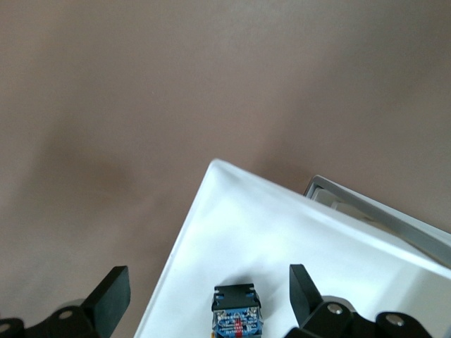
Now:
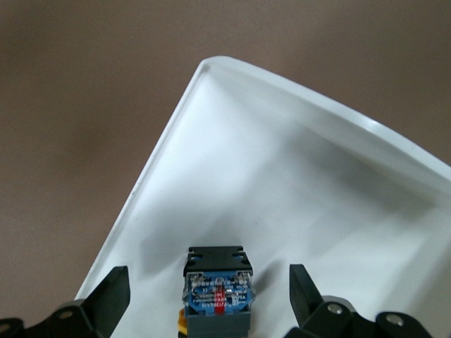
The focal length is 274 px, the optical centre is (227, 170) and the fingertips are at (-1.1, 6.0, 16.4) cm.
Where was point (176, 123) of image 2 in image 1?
[197, 205]
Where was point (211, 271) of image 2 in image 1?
[230, 308]
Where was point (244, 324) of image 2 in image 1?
out of view
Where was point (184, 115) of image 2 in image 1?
[203, 199]
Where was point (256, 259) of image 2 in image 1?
[264, 294]
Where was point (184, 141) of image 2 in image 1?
[204, 216]
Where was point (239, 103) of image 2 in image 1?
[241, 187]
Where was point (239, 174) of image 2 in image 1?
[246, 233]
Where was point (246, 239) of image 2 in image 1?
[256, 278]
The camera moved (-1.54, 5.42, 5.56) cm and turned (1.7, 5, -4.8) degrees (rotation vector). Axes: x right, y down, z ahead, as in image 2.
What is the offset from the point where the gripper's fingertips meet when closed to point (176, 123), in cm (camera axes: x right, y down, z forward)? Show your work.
In image 1: (197, 205)
Lens distortion: small
With the camera's turn undone = (197, 205) rotated by (-1.7, -5, 4.8) degrees = (169, 210)
Disparity in y = 210 - 123 = 87 px
Pixels from centre = 210 - 170 = 40 px
Depth = (focal length × move down - pixels from centre × move ahead) / disparity = (274 × 5.42 - 40 × 5.56) / 87 = (1485.08 - 222.4) / 87 = 1262.68 / 87 = 14.5 cm
Right of the camera = (x - centre x) × depth / focal length = (176 - 227) × 14.5 / 274 = -2.7 cm
Down from the camera = (y - centre y) × depth / focal length = (123 - 170) × 14.5 / 274 = -2.5 cm
From the fingertips = (right, down, depth) - fingertips = (-2.7, -2.5, 14.5) - (-1.1, 6.0, 16.4) = (-1.6, -8.5, -1.9) cm
Between the fingers? no
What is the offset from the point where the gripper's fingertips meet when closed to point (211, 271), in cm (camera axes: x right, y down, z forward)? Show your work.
In image 1: (230, 308)
Lens distortion: small
With the camera's turn undone = (230, 308) rotated by (-1.7, -5, 4.8) degrees = (194, 318)
Disparity in y = 318 - 271 = 47 px
Pixels from centre = 318 - 170 = 148 px
Depth = (focal length × move down - pixels from centre × move ahead) / disparity = (274 × 5.42 - 148 × 5.56) / 47 = (1485.08 - 822.88) / 47 = 662.2 / 47 = 14.1 cm
Right of the camera = (x - centre x) × depth / focal length = (211 - 227) × 14.1 / 274 = -0.8 cm
Down from the camera = (y - centre y) × depth / focal length = (271 - 170) × 14.1 / 274 = 5.2 cm
From the fingertips = (right, down, depth) - fingertips = (-0.8, 5.2, 14.1) - (-1.1, 6.0, 16.4) = (0.3, -0.8, -2.3) cm
Between the fingers? yes
